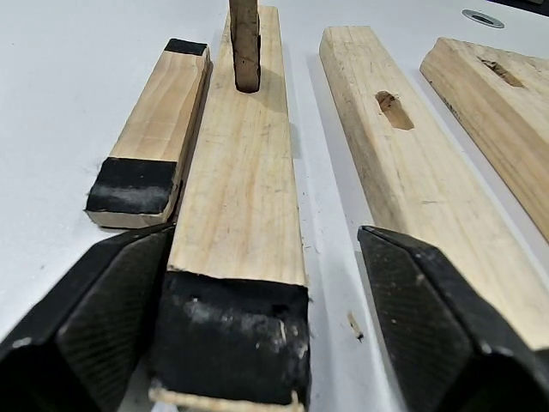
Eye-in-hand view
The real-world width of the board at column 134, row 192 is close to 1.2 in.
